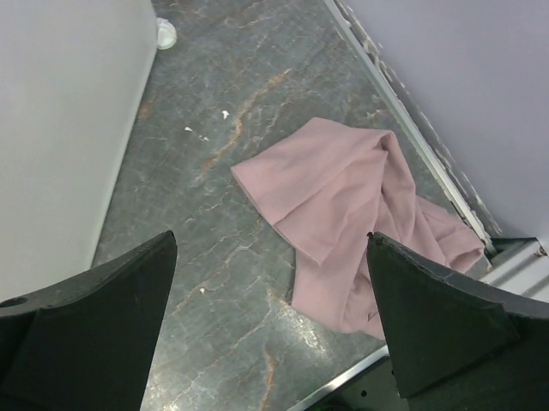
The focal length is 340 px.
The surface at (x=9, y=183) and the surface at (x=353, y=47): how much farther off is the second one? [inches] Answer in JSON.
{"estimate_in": 8.5}

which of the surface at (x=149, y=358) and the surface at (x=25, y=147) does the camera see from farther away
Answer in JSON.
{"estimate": "surface at (x=25, y=147)"}

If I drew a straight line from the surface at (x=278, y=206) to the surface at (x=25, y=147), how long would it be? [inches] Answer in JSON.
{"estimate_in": 8.5}

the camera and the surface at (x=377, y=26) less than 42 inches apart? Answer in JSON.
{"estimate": true}

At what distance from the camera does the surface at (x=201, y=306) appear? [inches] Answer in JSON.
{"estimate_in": 14.2}

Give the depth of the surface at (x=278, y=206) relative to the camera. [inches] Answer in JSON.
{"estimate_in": 13.6}

